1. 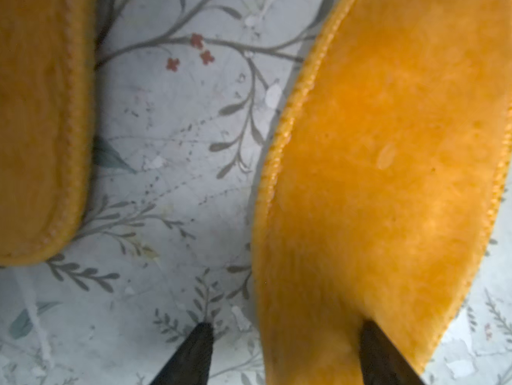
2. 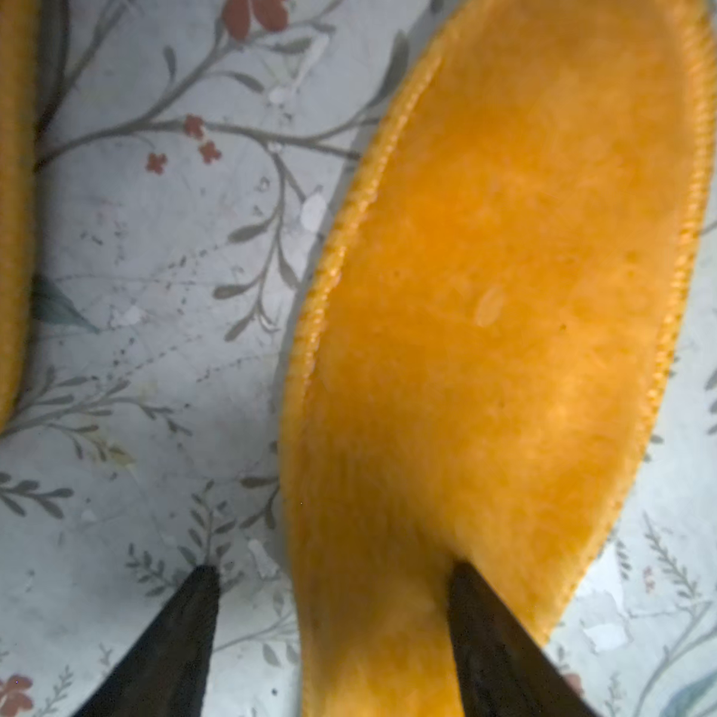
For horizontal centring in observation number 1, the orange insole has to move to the left.
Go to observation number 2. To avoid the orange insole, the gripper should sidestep left.
